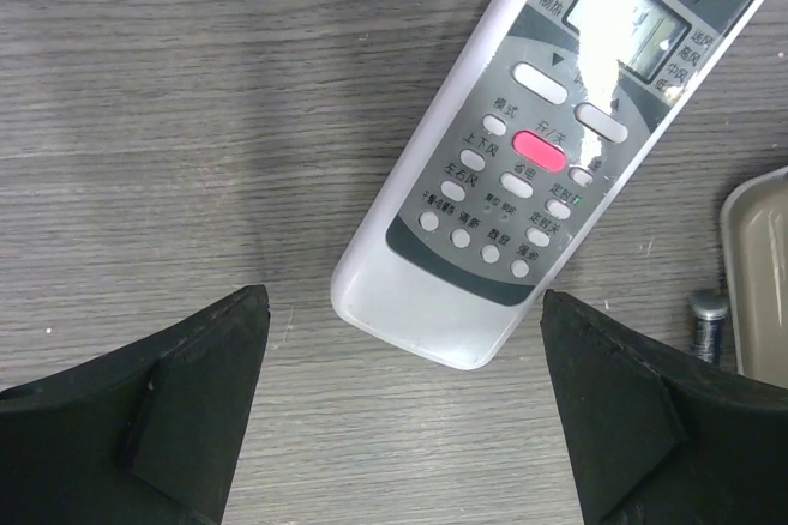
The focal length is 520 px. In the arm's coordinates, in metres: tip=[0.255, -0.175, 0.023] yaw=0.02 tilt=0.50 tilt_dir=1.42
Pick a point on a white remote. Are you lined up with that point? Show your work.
White remote: pixel (608, 28)
Spot straight below the gripper: (401, 302)
Error right in the image ≈ 0.045 m
Error up in the image ≈ 0.074 m
Image right, in the arm's axes = (cos(yaw), sin(yaw)) = (cos(0.02), sin(0.02)) = (1.000, 0.020)
Image up, in the arm's axes = (-sin(yaw), cos(yaw)) = (-0.020, 1.000)
Move = error right × image right + error up × image up = 0.045 × (1.000, 0.020) + 0.074 × (-0.020, 1.000) = (0.044, 0.075) m
Target = tip + move = (0.255, -0.175) + (0.044, 0.075) = (0.299, -0.100) m
Length of the move = √(0.044² + 0.075²) = 0.087 m
Lined up (within 0.02 m)? 0.087 ≥ 0.02, so no
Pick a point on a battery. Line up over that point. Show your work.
Battery: pixel (710, 303)
Spot straight below the gripper: (401, 302)
Error right in the image ≈ 0.103 m
Error up in the image ≈ -0.010 m
Image right, in the arm's axes = (cos(yaw), sin(yaw)) = (cos(0.02), sin(0.02)) = (1.000, 0.020)
Image up, in the arm's axes = (-sin(yaw), cos(yaw)) = (-0.020, 1.000)
Move = error right × image right + error up × image up = 0.103 × (1.000, 0.020) + (-0.010) × (-0.020, 1.000) = (0.103, -0.008) m
Target = tip + move = (0.255, -0.175) + (0.103, -0.008) = (0.358, -0.183) m
Length of the move = √(0.103² + (-0.008)²) = 0.103 m
Lined up to begin with (within 0.02 m)? 0.103 ≥ 0.02, so no
